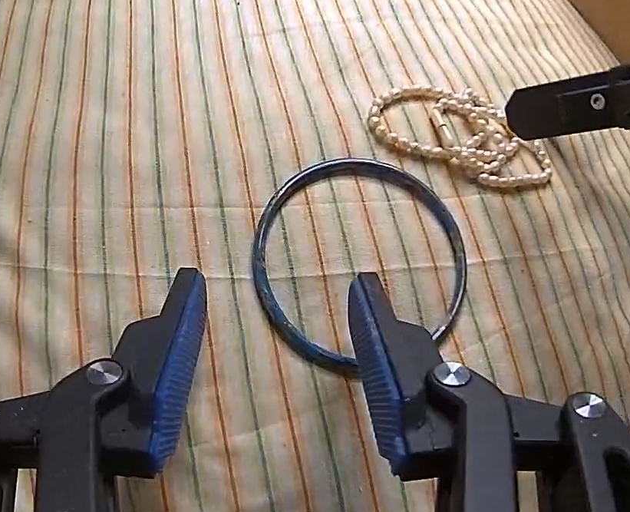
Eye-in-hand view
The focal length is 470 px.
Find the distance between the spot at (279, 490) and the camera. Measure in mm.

120mm

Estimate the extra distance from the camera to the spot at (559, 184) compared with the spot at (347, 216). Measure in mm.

25mm

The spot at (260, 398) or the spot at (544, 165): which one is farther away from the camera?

the spot at (544, 165)

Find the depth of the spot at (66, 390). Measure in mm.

72mm

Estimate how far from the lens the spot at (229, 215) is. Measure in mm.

145mm

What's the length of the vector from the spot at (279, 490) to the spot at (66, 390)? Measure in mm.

71mm

